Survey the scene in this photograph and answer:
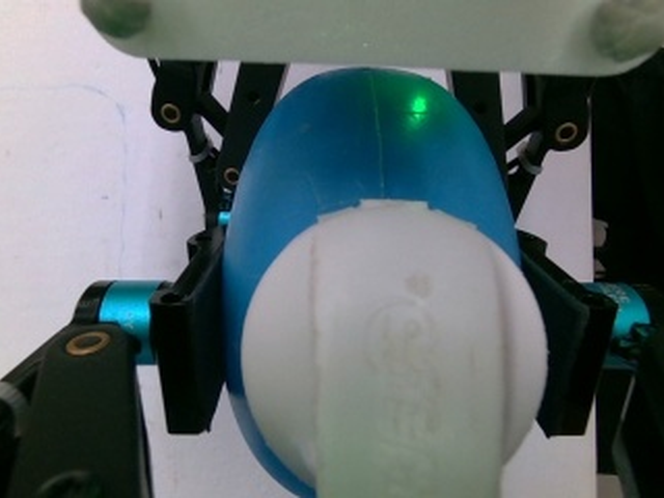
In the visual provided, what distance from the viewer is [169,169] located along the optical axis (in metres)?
0.296

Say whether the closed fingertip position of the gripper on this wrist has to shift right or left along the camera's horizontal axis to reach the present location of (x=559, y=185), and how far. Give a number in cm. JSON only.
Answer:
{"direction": "right", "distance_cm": 13.7}

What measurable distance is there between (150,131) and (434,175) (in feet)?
0.877

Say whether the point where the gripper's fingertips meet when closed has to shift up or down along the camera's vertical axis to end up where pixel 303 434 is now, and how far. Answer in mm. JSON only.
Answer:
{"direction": "down", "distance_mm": 18}

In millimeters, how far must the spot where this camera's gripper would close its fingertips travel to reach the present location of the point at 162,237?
216

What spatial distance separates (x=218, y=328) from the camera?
8.9 centimetres

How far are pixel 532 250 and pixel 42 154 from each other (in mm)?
318

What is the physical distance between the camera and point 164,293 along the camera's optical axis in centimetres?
7.9

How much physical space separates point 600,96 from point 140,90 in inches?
16.16

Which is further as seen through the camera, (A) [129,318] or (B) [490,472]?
(A) [129,318]

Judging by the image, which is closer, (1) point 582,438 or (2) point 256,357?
(2) point 256,357

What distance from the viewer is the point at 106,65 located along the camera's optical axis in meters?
0.300

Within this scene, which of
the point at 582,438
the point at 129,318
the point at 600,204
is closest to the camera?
the point at 129,318

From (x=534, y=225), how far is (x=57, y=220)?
313 mm

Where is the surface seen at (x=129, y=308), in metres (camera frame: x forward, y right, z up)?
(0.082, -0.037, -0.011)

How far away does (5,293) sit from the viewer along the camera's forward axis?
0.297m

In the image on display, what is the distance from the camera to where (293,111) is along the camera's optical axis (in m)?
0.087

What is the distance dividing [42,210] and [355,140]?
296 millimetres

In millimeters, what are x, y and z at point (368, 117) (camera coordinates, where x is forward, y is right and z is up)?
(82, 7, 24)

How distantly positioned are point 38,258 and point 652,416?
0.336 m

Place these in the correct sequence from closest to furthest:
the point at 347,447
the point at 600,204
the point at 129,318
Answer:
the point at 347,447, the point at 129,318, the point at 600,204

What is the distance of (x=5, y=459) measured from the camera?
2.52 inches

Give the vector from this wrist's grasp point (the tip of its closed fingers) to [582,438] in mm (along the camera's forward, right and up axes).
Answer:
(168, 148, -111)

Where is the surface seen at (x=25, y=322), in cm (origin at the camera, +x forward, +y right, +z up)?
(29.5, -20.5, -4.9)

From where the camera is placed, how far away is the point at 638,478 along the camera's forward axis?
69mm

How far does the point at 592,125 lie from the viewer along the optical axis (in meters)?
0.438

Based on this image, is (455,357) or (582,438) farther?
(582,438)
